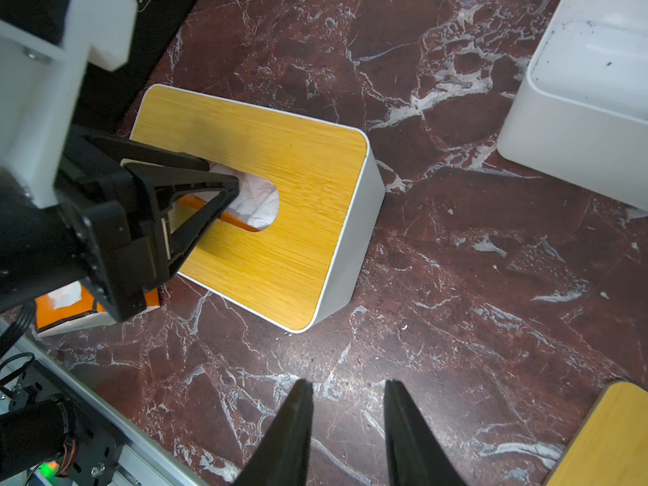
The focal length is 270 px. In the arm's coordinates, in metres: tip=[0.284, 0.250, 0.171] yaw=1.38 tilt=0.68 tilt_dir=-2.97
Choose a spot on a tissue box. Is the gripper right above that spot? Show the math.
Tissue box: pixel (287, 269)
Spot straight below the gripper: (395, 329)
Offset right in the picture ≈ -0.059 m
Offset up in the picture ≈ 0.046 m
Picture right, in the arm's axes = (cos(yaw), sin(yaw)) = (cos(1.38), sin(1.38)) = (0.190, 0.982)
Picture up, in the arm's axes = (-sin(yaw), cos(yaw)) = (-0.982, 0.190)
Move = offset right · picture right + offset up · picture up = -0.059 · (0.190, 0.982) + 0.046 · (-0.982, 0.190) = (-0.056, -0.049) m
Goal = tip + move = (0.284, 0.250) + (-0.056, -0.049) = (0.228, 0.201) m
Distance to move = √((-0.056)² + (-0.049)²) = 0.074 m
Lined up (within 0.02 m)? 0.074 ≥ 0.02, so no
